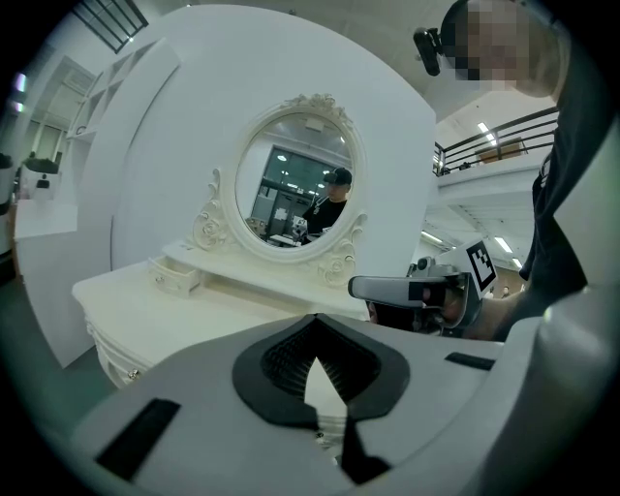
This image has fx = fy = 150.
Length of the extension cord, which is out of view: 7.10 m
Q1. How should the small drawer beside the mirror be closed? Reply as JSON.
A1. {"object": "small drawer", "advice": "Push its front gently and evenly until it is flush, without knocking the mirror."}

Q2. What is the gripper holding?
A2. Nothing that can be seen.

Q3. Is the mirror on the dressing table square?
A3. No, the mirror is oval.

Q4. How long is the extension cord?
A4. The extension cord is 7.10 m long.

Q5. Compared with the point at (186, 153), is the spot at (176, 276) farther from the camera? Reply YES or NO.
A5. NO

